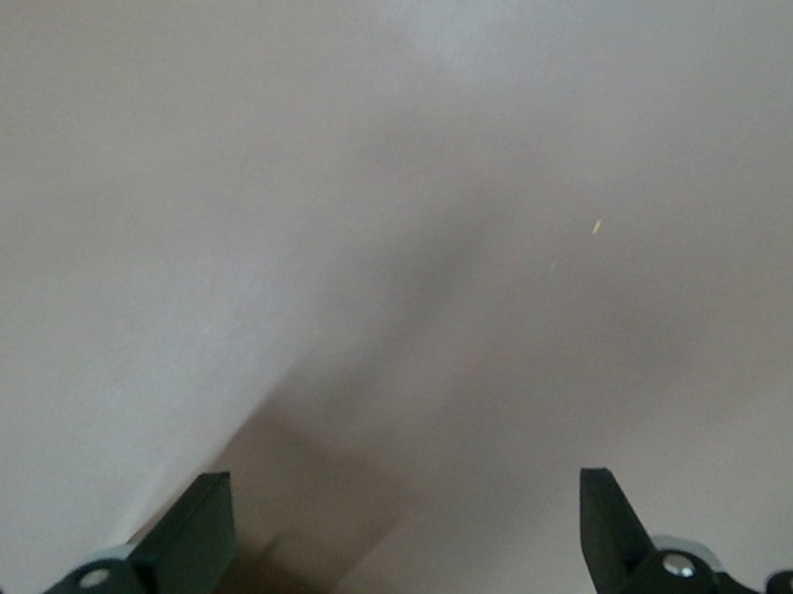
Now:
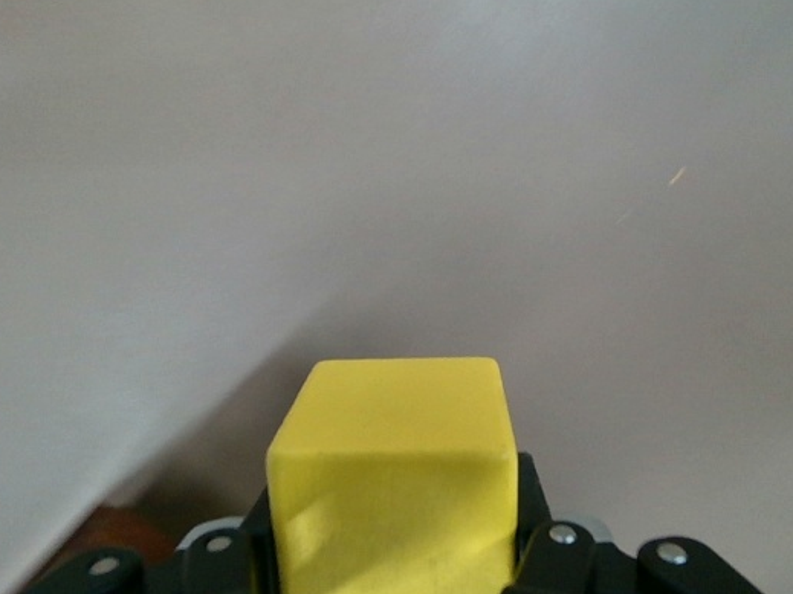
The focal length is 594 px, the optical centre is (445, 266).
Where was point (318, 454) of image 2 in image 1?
moved
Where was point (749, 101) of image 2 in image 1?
[656, 152]
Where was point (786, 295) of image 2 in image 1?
[712, 321]
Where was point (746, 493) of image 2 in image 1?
[696, 493]
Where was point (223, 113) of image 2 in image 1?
[177, 214]
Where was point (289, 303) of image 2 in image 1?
[262, 368]
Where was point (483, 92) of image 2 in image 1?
[406, 171]
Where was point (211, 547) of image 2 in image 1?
on the gripper
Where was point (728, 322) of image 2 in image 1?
[660, 349]
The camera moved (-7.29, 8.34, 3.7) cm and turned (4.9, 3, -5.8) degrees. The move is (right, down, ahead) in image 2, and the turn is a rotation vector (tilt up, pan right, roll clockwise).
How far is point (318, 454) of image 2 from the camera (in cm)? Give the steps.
In image 1: it moved, so can't triangulate
Depth by eye ~ 11.6 cm
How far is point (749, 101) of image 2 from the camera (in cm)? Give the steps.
In image 1: (656, 152)
Lens distortion: small
Corrected for the turn = (656, 152) rotated by (-4.9, -3, 5.8) degrees = (627, 225)
Shift in y = 225 - 101 = 124 px
Pixels from centre = 225 - 266 = -41 px
Depth = (focal length * move down - pixels from centre * move ahead) / shift = (594 * 8.34 - (-41) * 3.7) / 124 = (4953.96 - (-151.7)) / 124 = 5105.66 / 124 = 41.2 cm
